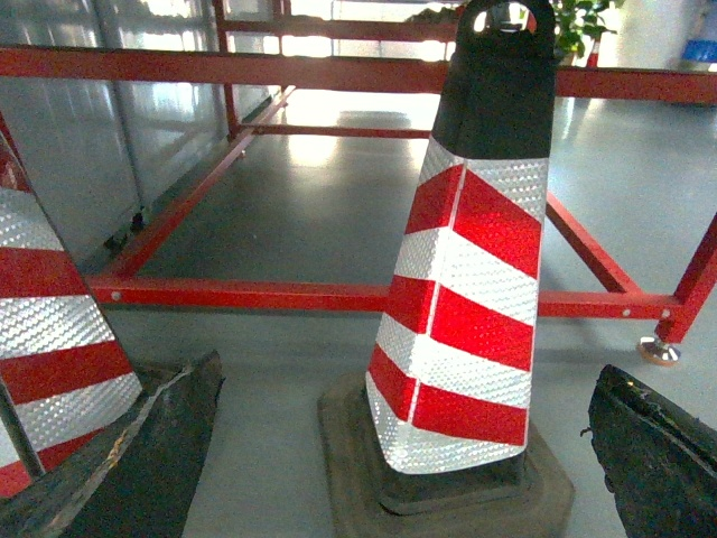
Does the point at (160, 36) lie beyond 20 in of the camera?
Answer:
yes
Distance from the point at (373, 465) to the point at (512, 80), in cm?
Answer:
55 cm
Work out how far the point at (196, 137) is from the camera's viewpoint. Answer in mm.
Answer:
1764 mm
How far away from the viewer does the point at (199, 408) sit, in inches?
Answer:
4 in
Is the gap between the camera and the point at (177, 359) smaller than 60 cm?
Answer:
no
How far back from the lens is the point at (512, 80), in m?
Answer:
0.43 m
